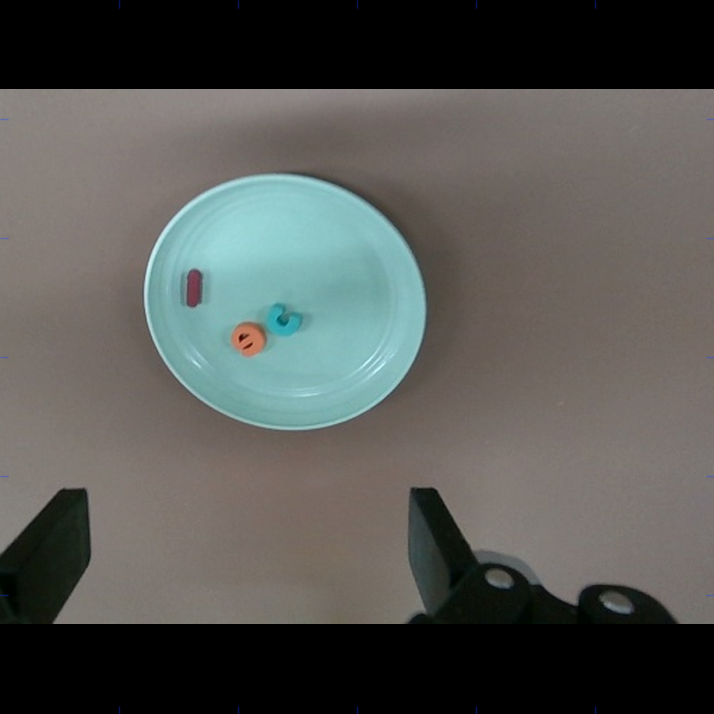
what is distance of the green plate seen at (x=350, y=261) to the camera 37.9 centimetres
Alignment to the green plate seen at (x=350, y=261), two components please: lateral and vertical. 5.5 centimetres right / 6.6 centimetres up
